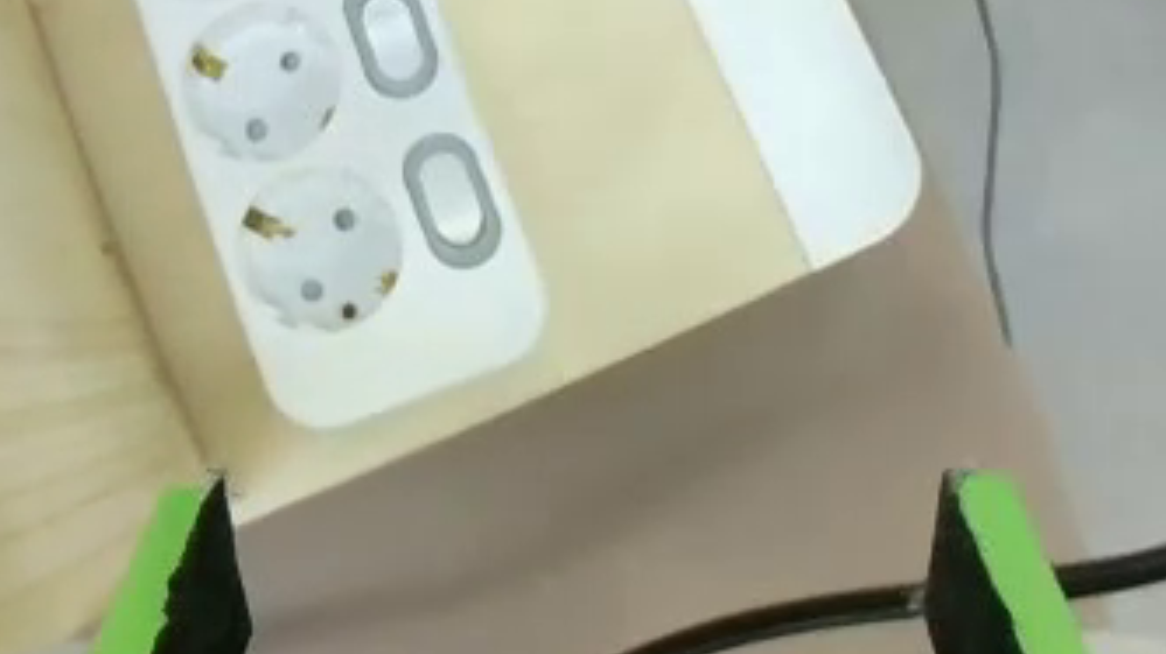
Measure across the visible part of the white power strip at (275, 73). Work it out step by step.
Real span ≈ 6.8 cm
Endpoints: (174, 111), (440, 12)
Span in the image = √((440 − 174)² + (111 − 12)²) = 284 px
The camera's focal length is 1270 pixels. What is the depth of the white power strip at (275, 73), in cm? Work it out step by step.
Distance = focal length × real span ÷ span in the image = 1270 × 6.8 ÷ 284 = 30.4 cm
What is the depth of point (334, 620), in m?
0.362
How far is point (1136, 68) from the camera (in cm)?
135.0
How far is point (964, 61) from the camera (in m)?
1.344
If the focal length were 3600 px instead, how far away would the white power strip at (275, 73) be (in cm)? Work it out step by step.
Distance = focal length × real span ÷ span in the image = 3600 × 6.8 ÷ 284 = 86.2 cm
